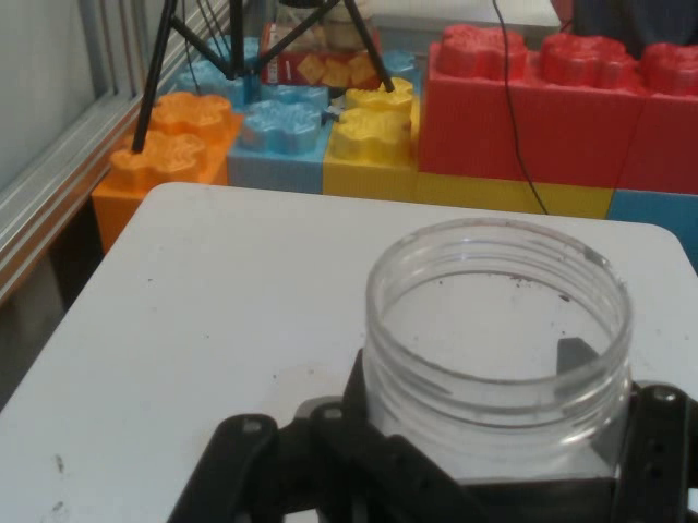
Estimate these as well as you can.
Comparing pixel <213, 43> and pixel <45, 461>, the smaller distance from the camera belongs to pixel <45, 461>.
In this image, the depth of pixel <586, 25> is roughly 1.09 m.
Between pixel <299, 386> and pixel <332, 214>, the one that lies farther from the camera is pixel <332, 214>.
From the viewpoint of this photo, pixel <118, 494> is 0.44 m away.
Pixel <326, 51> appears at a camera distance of 1.10 m.
